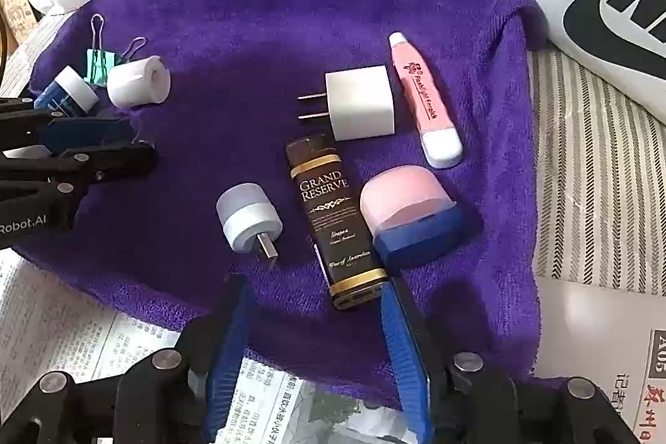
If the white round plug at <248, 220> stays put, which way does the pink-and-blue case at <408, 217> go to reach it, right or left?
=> left
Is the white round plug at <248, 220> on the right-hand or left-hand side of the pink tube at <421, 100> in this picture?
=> left
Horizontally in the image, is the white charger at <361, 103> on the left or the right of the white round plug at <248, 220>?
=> right
